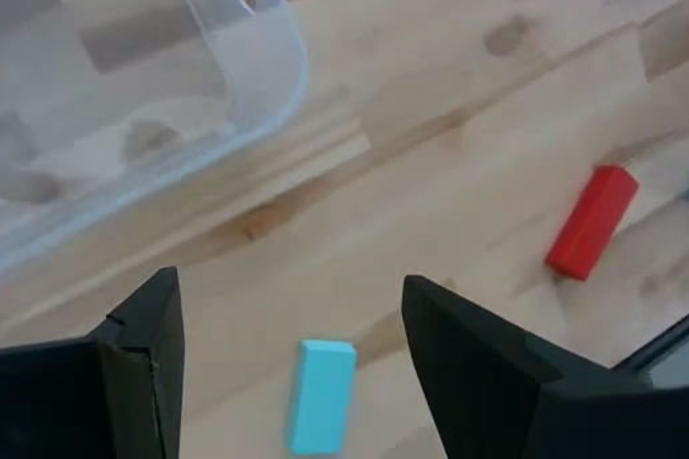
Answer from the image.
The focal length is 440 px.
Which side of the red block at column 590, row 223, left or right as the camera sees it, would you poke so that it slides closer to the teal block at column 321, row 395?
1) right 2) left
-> 1)
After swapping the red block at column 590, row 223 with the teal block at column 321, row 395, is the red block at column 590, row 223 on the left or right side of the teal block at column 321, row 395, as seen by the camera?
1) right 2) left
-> 2)
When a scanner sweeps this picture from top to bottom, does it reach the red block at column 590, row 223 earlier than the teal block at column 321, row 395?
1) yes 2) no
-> 1)
